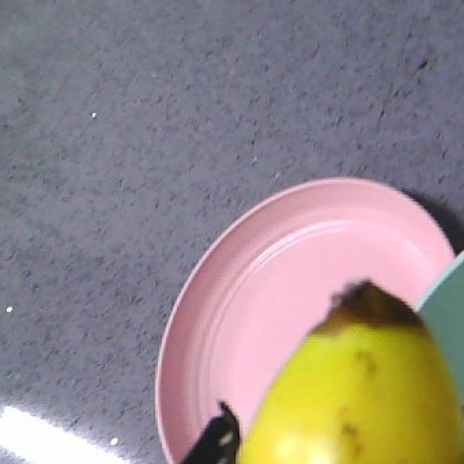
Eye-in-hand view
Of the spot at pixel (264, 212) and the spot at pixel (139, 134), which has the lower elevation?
The spot at pixel (139, 134) is lower.
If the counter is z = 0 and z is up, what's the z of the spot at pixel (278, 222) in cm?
Its height is 2.0 cm.
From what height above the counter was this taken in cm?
The camera is at 31.5 cm.
